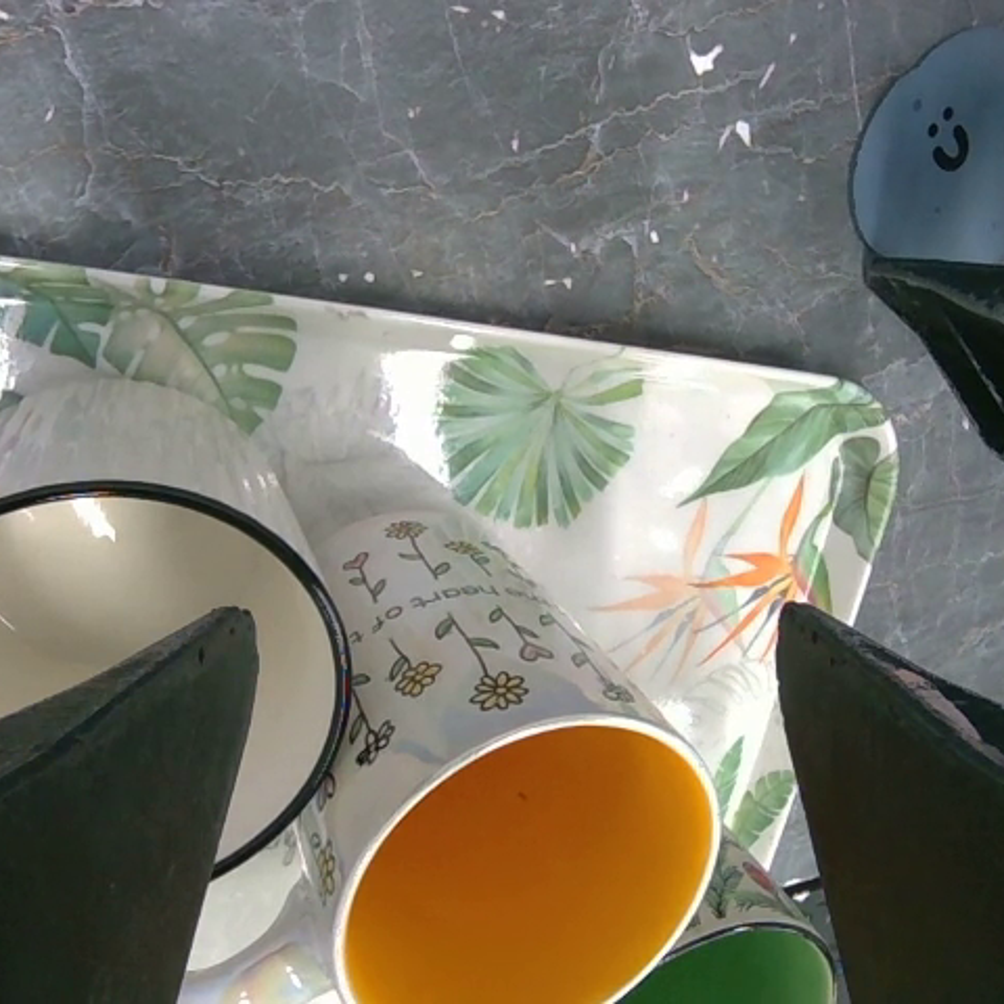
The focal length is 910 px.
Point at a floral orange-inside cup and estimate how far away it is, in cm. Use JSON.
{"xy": [511, 820], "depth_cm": 25.2}
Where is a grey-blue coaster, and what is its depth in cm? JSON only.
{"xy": [961, 141], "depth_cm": 30.8}
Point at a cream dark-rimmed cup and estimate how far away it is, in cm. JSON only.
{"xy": [105, 523], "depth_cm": 23.6}
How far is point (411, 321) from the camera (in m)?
0.25
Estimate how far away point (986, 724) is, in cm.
9.1
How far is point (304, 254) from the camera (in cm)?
24.4
